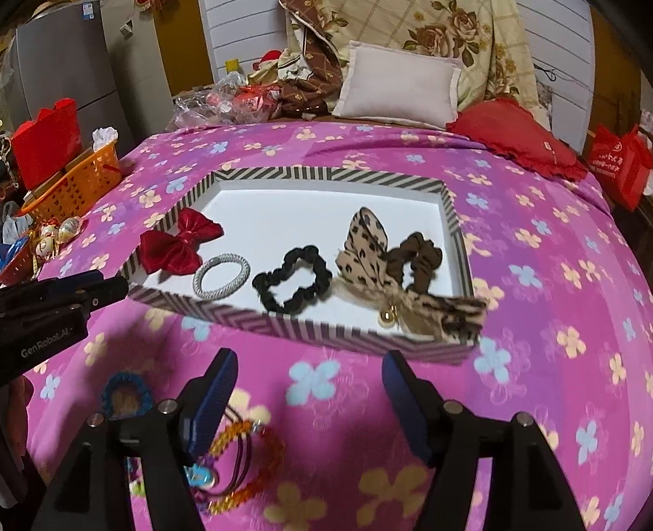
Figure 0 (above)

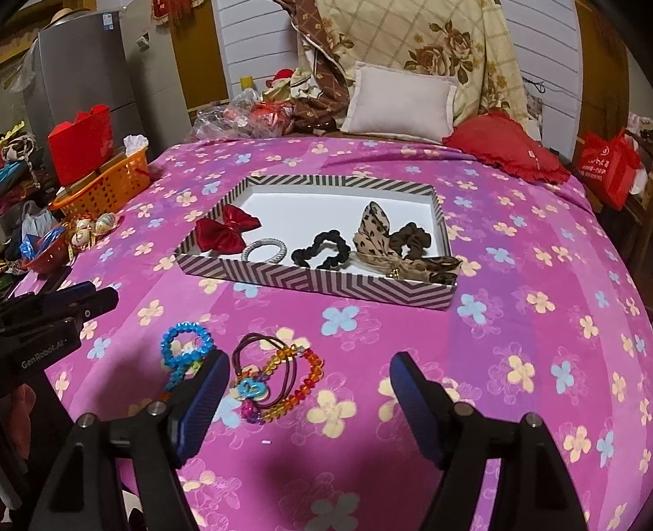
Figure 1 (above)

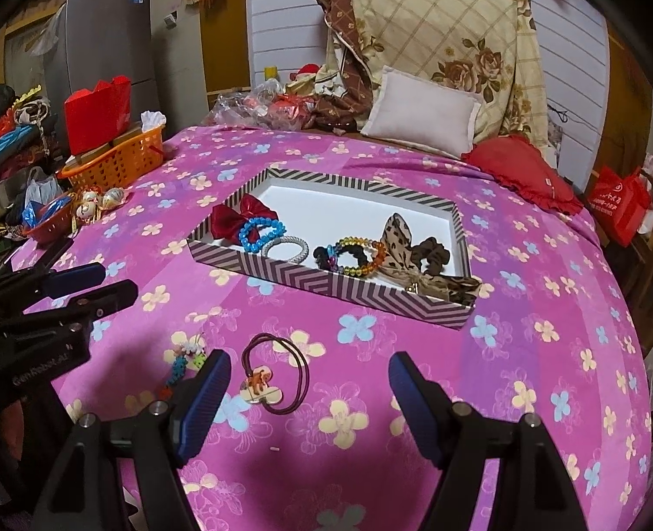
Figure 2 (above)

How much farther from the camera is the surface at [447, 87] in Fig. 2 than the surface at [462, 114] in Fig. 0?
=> 16.1 centimeters
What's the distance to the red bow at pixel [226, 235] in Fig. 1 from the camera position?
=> 34.7 centimeters
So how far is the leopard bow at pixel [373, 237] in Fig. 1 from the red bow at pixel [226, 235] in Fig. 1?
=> 19.7 centimeters
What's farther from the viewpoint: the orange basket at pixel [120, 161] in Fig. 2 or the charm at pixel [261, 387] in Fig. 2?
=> The orange basket
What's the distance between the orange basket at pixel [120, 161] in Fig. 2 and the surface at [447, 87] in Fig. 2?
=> 114.9 centimeters
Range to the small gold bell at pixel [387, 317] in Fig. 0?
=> 19.7 centimeters
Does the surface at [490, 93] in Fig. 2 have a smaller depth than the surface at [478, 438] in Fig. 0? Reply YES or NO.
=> NO
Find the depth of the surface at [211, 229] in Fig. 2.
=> 30.9 centimeters
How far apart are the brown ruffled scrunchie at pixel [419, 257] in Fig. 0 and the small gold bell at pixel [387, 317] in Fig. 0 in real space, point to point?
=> 6.1 centimeters
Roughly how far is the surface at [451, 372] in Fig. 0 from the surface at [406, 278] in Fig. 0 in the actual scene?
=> 9.6 centimeters
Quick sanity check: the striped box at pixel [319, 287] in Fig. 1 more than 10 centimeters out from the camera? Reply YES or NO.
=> YES
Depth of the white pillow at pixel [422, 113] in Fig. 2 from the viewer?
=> 81.1 centimeters
